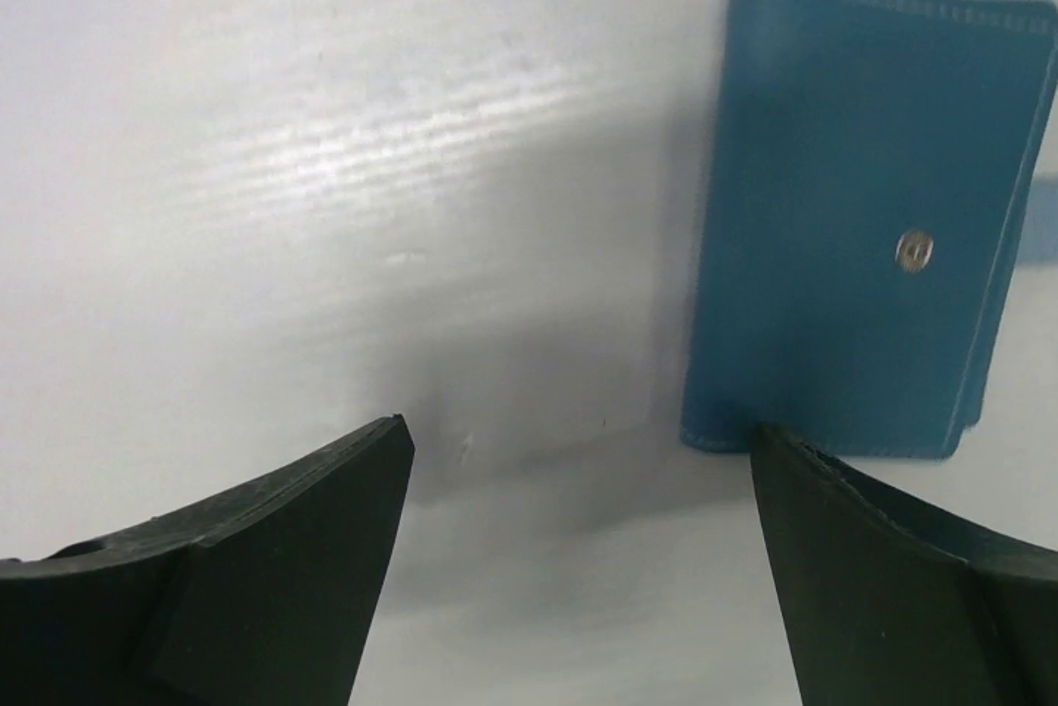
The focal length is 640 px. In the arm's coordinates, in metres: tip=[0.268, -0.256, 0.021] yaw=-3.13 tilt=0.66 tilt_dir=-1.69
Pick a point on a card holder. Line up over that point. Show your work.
Card holder: at (885, 94)
Where the gripper would land: (579, 413)
Error right in the picture ≈ 0.065 m
Error up in the picture ≈ 0.074 m
Picture right, in the arm's axes = (cos(yaw), sin(yaw)) = (cos(-3.13), sin(-3.13)) = (-1.000, -0.012)
Picture up, in the arm's axes = (-sin(yaw), cos(yaw)) = (0.012, -1.000)
Move = error right · picture right + error up · picture up = 0.065 · (-1.000, -0.012) + 0.074 · (0.012, -1.000) = (-0.064, -0.075) m
Target = tip + move = (0.268, -0.256) + (-0.064, -0.075) = (0.204, -0.331) m
Distance to move = √((-0.064)² + (-0.075)²) = 0.099 m
Lined up before moving (within 0.02 m)? 0.099 ≥ 0.02, so no
